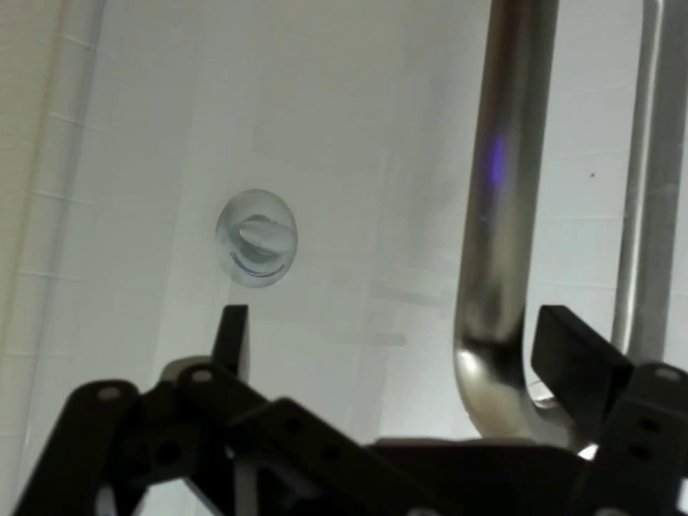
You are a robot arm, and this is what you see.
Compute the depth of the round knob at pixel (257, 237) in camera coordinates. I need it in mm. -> 905 mm.
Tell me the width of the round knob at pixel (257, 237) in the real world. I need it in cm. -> 14.8 cm.
